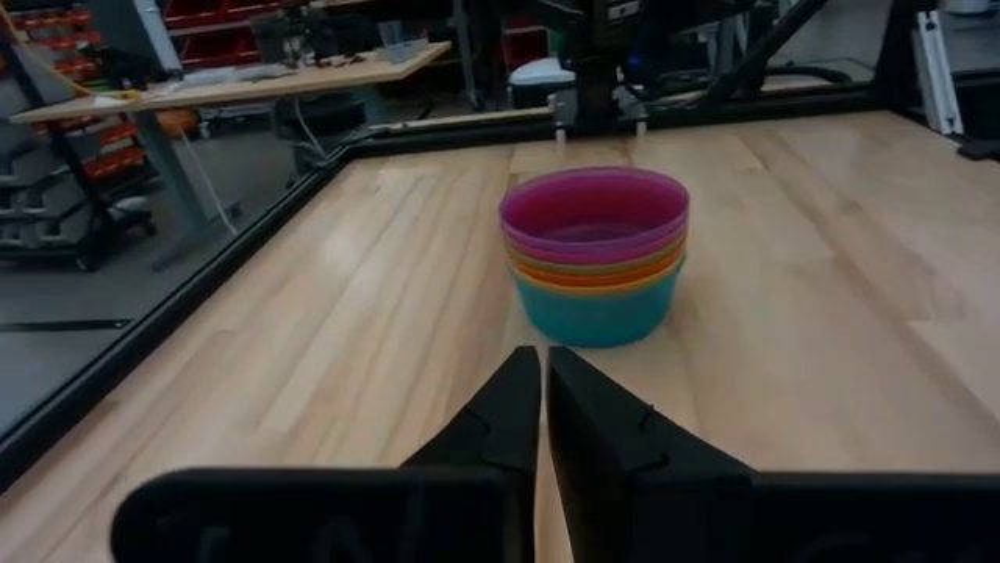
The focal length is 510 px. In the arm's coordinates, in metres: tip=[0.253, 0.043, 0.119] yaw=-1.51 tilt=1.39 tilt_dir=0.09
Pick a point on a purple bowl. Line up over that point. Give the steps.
Purple bowl: pixel (594, 208)
Going straight down, the gripper lands: below the picture
Error right in the picture ≈ 0.045 m
Error up in the picture ≈ 0.267 m
Picture right, in the arm's axes = (cos(yaw), sin(yaw)) = (cos(-1.51), sin(-1.51)) = (0.061, -0.998)
Picture up, in the arm's axes = (-sin(yaw), cos(yaw)) = (0.998, 0.061)
Move = error right * picture right + error up * picture up = 0.045 * (0.061, -0.998) + 0.267 * (0.998, 0.061) = (0.269, -0.029) m
Target = tip + move = (0.253, 0.043) + (0.269, -0.029) = (0.522, 0.014) m
Length of the move = sqrt(0.269^2 + (-0.029)^2) = 0.271 m
Already lined up (within 0.02 m)? 0.271 >= 0.02, so no
